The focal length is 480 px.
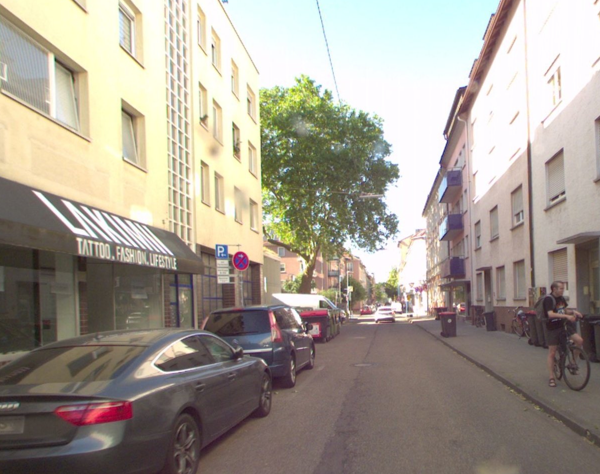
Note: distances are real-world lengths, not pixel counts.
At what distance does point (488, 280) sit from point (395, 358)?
473 inches

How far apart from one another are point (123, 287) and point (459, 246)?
23815mm

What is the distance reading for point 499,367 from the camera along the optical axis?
9.82 meters

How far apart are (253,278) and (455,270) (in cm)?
1270

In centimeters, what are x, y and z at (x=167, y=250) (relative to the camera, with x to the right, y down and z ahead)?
(-318, 39, 1275)

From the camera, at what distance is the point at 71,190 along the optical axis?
11009mm

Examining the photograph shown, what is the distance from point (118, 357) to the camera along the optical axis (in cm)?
414

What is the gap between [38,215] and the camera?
849 centimetres

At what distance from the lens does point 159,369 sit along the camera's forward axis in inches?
171

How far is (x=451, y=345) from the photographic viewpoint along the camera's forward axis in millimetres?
16105

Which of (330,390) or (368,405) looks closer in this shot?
(368,405)

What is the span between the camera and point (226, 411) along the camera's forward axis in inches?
208

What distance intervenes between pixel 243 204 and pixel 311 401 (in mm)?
16226

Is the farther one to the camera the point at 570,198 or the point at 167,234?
the point at 167,234

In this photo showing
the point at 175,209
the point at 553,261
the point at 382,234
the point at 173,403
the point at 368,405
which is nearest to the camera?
the point at 173,403

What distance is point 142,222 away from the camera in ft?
45.4

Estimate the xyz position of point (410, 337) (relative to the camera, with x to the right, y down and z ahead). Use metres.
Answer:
(5.12, 4.53, 21.47)

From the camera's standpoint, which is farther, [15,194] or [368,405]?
[15,194]

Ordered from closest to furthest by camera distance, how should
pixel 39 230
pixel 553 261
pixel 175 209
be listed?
pixel 39 230, pixel 553 261, pixel 175 209

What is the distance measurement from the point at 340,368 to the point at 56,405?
867 cm

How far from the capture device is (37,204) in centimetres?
889

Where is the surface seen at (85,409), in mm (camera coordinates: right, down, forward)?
(-1540, 1259, 3700)

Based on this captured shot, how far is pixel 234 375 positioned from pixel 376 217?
1800 inches
